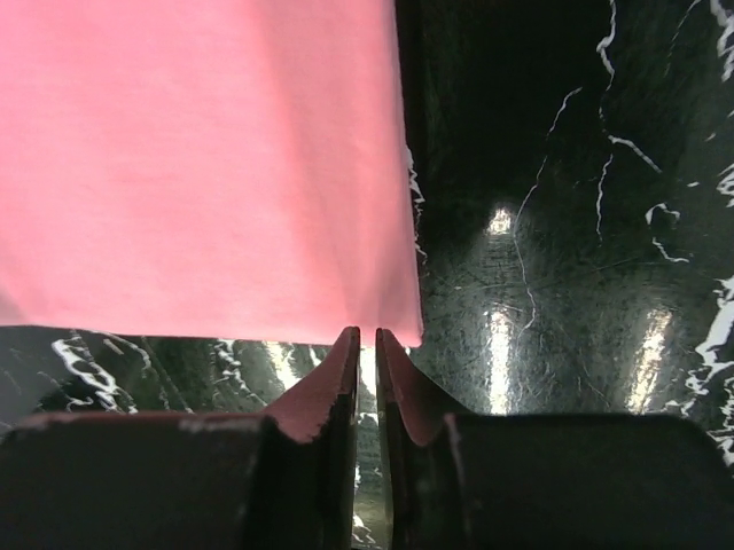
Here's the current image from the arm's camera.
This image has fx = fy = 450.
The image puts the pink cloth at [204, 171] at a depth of 14 centimetres.
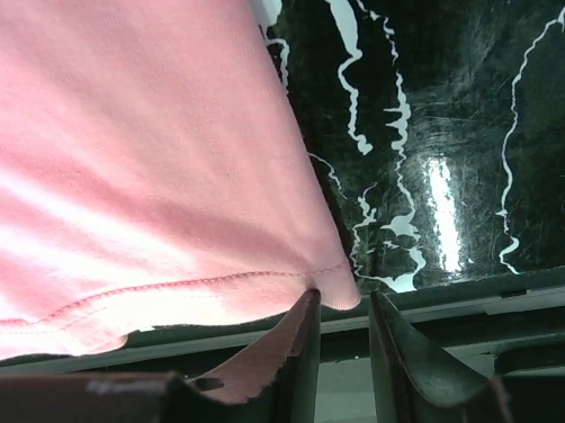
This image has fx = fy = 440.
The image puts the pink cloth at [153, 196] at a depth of 11 centimetres.
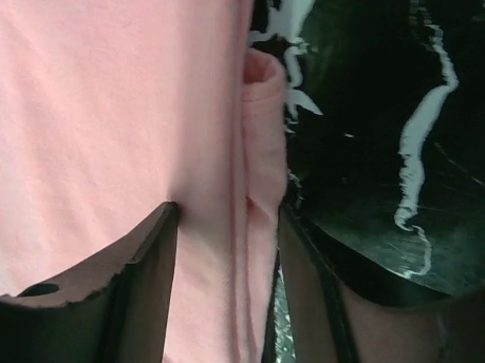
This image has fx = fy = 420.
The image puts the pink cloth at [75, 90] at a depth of 14 centimetres.
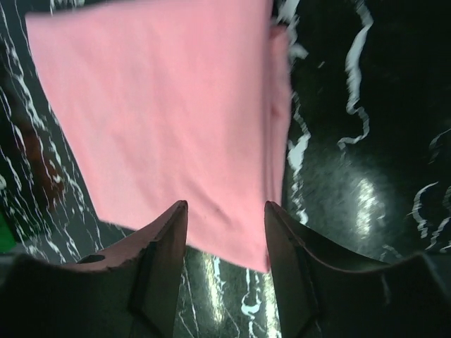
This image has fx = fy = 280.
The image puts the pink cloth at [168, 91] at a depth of 21 centimetres.
